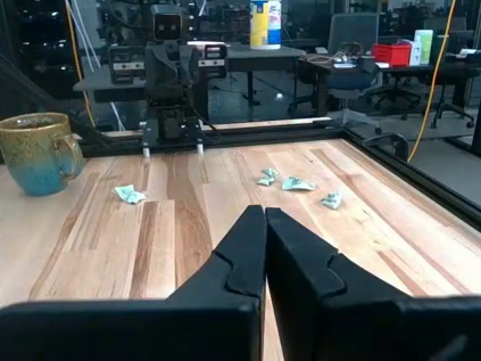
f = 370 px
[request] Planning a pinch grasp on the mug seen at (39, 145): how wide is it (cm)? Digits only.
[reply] 11.0
